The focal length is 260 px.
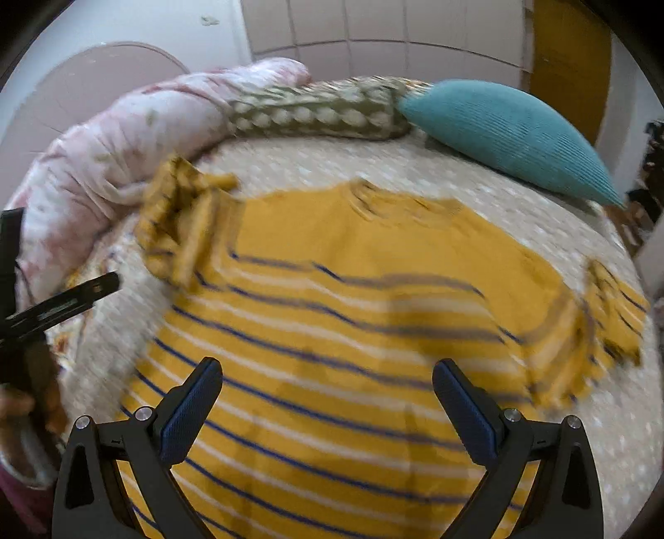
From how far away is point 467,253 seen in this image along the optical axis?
0.23 metres

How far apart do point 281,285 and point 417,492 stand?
20.8 cm

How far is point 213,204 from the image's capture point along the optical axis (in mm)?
297

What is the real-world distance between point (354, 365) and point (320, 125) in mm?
437

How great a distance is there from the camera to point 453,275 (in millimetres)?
190

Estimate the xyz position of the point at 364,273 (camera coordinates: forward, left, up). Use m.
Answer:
(0.231, -0.034, 0.011)

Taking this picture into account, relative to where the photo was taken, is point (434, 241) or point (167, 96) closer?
point (434, 241)

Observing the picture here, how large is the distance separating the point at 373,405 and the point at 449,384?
8.5cm

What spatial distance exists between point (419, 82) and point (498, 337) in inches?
46.46

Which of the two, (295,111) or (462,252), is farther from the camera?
(295,111)

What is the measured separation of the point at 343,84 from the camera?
2.788ft

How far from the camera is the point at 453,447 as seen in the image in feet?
0.44

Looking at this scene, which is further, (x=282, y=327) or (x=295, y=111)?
(x=295, y=111)

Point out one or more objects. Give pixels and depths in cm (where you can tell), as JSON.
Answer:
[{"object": "beige dotted bed cover", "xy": [623, 435]}, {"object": "olive dotted bolster", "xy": [316, 114], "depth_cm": 40.0}, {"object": "teal pillow", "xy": [511, 133], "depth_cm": 25.9}]

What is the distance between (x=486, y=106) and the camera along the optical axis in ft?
0.87

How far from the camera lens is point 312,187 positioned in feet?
1.15

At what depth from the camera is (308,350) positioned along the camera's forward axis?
192 mm

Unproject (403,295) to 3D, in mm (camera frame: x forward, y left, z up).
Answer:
(197, -60, -8)
